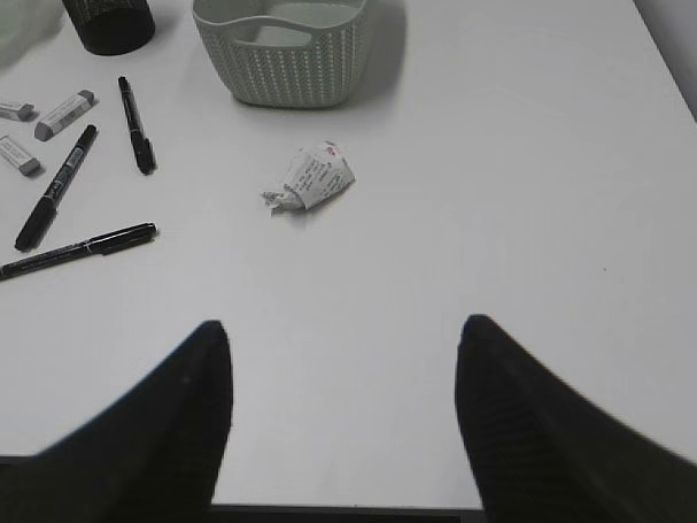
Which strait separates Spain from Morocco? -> The Strait of Gibraltar separates Spain from Morocco.
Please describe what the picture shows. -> A dark two-fingered gripper is positioned over a white surface holding black pens, small eraser-like blocks, a crumpled piece of printed paper, a grey-green basket and a black container.
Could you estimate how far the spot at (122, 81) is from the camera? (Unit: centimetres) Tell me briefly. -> 53.9 cm from the camera.
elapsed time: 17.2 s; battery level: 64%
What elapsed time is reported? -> The reported elapsed time is 17.2 s.
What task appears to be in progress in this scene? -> The gripper appears to be tidying small items on a table.
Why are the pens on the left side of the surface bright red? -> They are black, not red.
